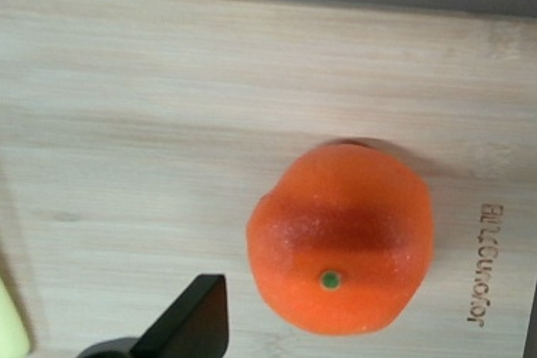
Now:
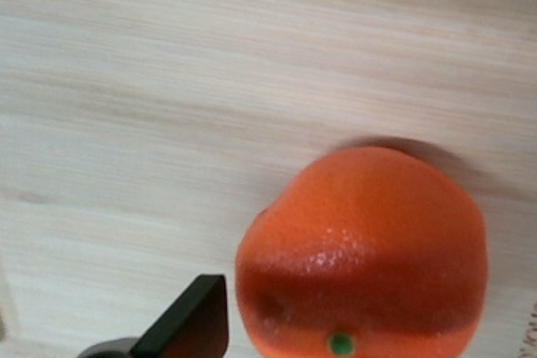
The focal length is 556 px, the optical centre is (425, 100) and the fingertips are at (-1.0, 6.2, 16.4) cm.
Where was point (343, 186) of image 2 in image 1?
[323, 170]
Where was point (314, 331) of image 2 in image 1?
[309, 272]
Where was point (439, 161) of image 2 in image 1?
[393, 153]
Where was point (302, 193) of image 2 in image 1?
[293, 176]
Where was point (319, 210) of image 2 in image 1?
[307, 187]
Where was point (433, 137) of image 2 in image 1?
[386, 135]
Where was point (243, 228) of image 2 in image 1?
[243, 220]
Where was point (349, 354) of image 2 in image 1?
[336, 287]
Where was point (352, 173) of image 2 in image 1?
[328, 162]
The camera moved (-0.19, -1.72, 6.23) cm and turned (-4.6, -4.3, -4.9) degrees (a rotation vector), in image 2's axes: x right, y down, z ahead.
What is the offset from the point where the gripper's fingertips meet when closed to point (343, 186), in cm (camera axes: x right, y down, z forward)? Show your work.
Match in image 1: (323, 170)
Lens distortion: small
With the camera's turn undone = (323, 170) rotated by (4.6, 4.3, 4.9) degrees = (362, 117)
Disparity in y = 117 - 186 = -69 px
Pixels from centre = 117 - 100 = 17 px
Depth = (focal length * move down - pixels from centre * move ahead) / disparity = (556 * (-1.72) - 17 * 6.23) / (-69) = (-956.32 - 105.91) / (-69) = -1062.23 / (-69) = 15.4 cm
Right of the camera = (x - centre x) * depth / focal length = (343 - 425) * 15.4 / 556 = -2.3 cm
Down from the camera = (y - centre y) * depth / focal length = (186 - 100) * 15.4 / 556 = 2.4 cm
From the fingertips = (right, down, depth) - fingertips = (-2.3, 2.4, 15.4) - (-1.0, 6.2, 16.4) = (-1.3, -3.8, -1.0) cm
Between the fingers? no
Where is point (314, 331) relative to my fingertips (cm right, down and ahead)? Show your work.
Match in image 1: (309, 272)
Lens distortion: small
With the camera's turn undone = (309, 272) rotated by (4.6, 4.3, 4.9) degrees = (342, 214)
Disparity in y = 214 - 331 = -117 px
Pixels from centre = 214 - 100 = 114 px
Depth = (focal length * move down - pixels from centre * move ahead) / disparity = (556 * (-1.72) - 114 * 6.23) / (-117) = (-956.32 - 710.22) / (-117) = -1666.54 / (-117) = 14.2 cm
Right of the camera = (x - centre x) * depth / focal length = (314 - 425) * 14.2 / 556 = -2.8 cm
Down from the camera = (y - centre y) * depth / focal length = (331 - 100) * 14.2 / 556 = 5.9 cm
From the fingertips = (right, down, depth) - fingertips = (-2.8, 5.9, 14.2) - (-1.0, 6.2, 16.4) = (-1.8, -0.3, -2.2) cm
Between the fingers? yes
